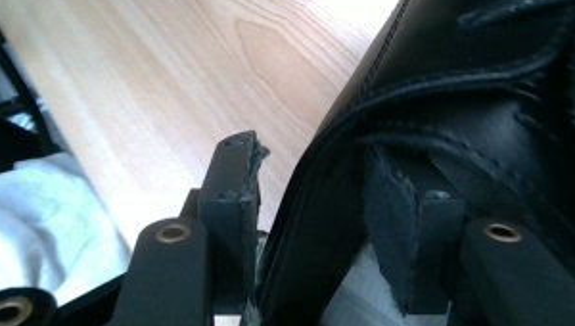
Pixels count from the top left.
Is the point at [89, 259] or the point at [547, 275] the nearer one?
The point at [547, 275] sits closer.
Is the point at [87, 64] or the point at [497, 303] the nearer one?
The point at [497, 303] sits closer.
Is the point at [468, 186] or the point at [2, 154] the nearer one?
The point at [468, 186] sits closer.
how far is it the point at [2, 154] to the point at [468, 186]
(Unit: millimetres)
About 436 mm, straight-line.
